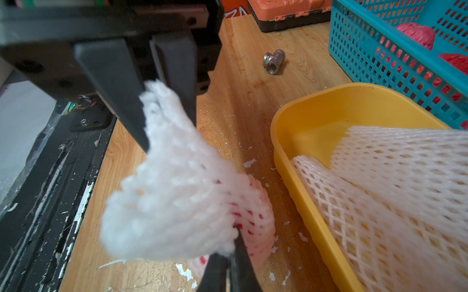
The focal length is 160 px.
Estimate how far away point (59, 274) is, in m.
0.186
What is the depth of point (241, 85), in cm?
33.0
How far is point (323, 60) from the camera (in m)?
0.349
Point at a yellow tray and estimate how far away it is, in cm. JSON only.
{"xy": [312, 122], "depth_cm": 23.6}
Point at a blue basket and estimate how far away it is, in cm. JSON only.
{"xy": [379, 57], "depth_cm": 22.5}
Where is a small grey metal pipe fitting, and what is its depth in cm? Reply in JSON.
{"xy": [273, 59], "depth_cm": 32.8}
